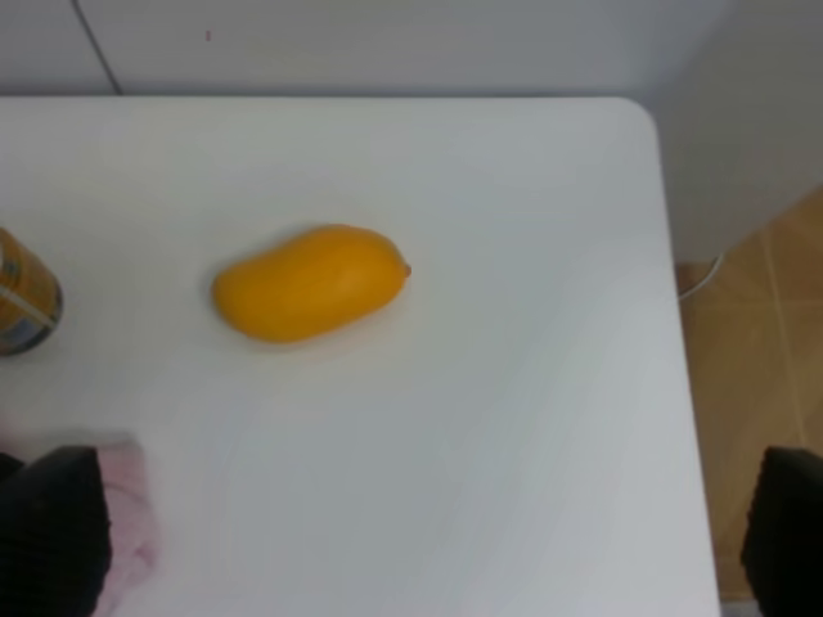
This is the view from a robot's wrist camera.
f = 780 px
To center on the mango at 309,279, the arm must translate left.
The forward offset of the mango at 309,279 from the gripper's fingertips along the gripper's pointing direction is 351 millimeters.
